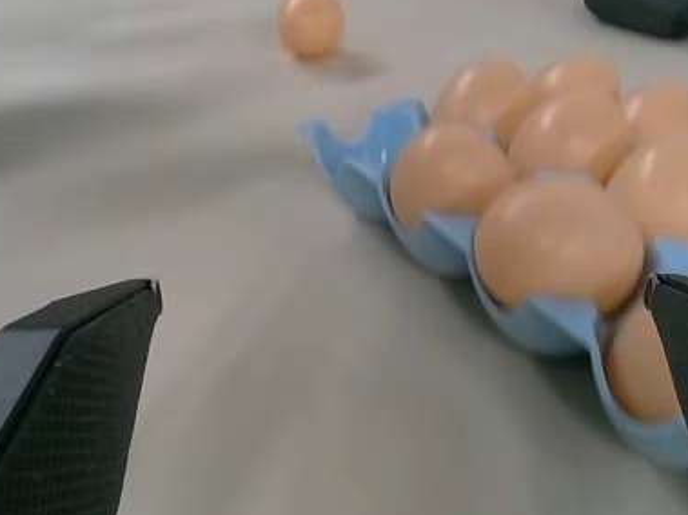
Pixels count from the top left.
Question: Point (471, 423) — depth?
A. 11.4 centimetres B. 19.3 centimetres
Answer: B. 19.3 centimetres

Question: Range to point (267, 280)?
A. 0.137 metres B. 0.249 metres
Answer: B. 0.249 metres

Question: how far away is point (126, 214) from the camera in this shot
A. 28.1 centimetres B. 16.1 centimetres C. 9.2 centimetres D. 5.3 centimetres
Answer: A. 28.1 centimetres

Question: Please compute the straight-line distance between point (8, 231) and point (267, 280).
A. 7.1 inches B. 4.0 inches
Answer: B. 4.0 inches

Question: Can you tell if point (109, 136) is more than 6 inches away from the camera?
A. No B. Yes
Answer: B. Yes

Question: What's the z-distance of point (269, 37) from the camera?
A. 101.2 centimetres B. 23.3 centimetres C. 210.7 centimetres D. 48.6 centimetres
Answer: D. 48.6 centimetres

